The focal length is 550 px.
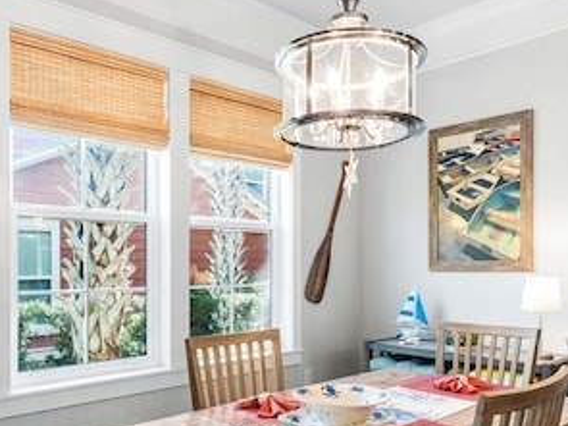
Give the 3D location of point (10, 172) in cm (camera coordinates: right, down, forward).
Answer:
(-128, -18, 257)

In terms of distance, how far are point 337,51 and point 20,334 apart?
2056 mm

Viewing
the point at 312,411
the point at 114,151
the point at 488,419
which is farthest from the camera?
the point at 114,151

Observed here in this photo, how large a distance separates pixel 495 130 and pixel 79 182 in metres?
2.56

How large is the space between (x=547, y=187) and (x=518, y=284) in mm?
606

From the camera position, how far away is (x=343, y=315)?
415cm

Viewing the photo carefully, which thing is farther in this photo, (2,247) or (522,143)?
(522,143)

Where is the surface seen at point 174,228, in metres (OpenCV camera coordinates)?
(-0.63, 0.10, 3.15)

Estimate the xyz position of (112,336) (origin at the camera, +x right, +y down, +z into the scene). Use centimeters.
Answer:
(-94, 68, 295)

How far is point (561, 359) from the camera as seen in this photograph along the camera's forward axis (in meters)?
2.99

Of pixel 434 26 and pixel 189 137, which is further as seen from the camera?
pixel 434 26

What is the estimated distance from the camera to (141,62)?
3.06m

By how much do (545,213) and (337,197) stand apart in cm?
138

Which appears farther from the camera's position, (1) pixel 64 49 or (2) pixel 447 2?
(2) pixel 447 2

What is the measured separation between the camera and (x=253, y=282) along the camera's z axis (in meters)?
3.71

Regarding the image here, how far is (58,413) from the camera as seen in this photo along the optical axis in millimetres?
2592

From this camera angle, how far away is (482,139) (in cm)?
367

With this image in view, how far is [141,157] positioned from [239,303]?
1137mm

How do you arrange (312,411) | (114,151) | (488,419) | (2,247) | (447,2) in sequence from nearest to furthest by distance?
(488,419)
(312,411)
(2,247)
(114,151)
(447,2)

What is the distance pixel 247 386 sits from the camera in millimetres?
2254

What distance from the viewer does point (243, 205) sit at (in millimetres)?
3715

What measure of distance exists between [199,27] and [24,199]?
1.38m

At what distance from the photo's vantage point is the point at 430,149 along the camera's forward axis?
3.93 meters
